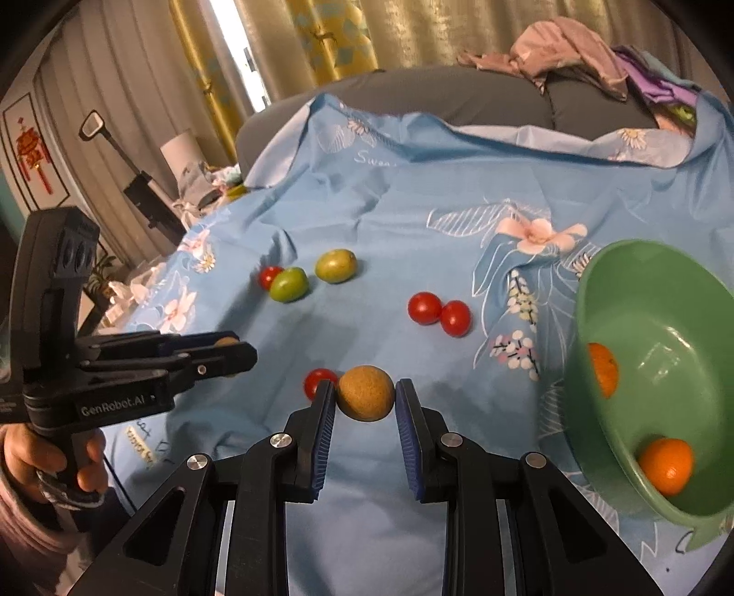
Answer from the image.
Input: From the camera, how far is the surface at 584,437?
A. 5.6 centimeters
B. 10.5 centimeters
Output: B
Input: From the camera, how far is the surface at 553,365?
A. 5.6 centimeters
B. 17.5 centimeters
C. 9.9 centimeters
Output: B
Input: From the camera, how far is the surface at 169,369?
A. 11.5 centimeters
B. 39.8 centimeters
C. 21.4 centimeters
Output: A
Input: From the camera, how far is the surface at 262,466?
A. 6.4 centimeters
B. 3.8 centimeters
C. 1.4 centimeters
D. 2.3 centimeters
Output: A
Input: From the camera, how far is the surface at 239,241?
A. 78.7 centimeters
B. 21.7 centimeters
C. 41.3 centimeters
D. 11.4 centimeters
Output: C
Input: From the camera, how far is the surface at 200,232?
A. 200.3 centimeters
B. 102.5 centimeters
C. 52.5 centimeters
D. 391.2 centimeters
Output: C
